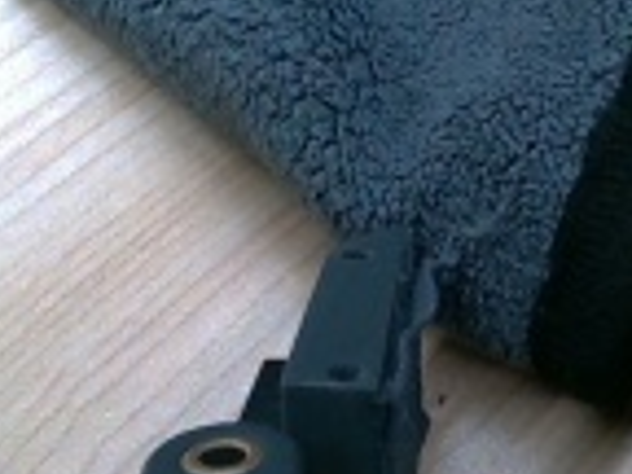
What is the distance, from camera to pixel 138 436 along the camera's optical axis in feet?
0.371

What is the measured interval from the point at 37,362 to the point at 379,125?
0.165ft

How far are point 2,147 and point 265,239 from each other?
0.132 ft

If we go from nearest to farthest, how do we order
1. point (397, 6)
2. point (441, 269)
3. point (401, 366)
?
point (401, 366) → point (441, 269) → point (397, 6)

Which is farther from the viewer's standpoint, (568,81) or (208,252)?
(208,252)

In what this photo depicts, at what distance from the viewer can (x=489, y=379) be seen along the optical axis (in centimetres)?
11.0

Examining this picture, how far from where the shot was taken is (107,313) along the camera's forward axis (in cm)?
12.3

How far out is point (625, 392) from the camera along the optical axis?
10.1 cm

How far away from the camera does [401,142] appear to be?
4.14 inches

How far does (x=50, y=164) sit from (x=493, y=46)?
6.5cm

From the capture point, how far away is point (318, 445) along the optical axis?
7.2 centimetres

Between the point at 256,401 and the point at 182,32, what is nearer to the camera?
the point at 256,401

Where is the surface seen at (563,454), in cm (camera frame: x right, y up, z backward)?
(2.9, -2.5, -10.7)

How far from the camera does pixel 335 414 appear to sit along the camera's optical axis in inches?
2.81

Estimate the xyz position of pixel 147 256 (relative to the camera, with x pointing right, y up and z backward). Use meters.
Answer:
(-0.021, -0.003, -0.127)

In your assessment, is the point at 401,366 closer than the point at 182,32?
Yes

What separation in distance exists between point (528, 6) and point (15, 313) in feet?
0.237

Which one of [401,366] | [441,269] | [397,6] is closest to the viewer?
[401,366]

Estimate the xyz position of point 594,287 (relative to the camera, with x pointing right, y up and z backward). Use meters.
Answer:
(0.027, -0.005, -0.091)

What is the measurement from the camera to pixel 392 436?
73mm

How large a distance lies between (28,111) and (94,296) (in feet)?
0.109

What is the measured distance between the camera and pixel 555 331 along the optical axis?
93mm

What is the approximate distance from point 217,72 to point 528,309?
47 mm
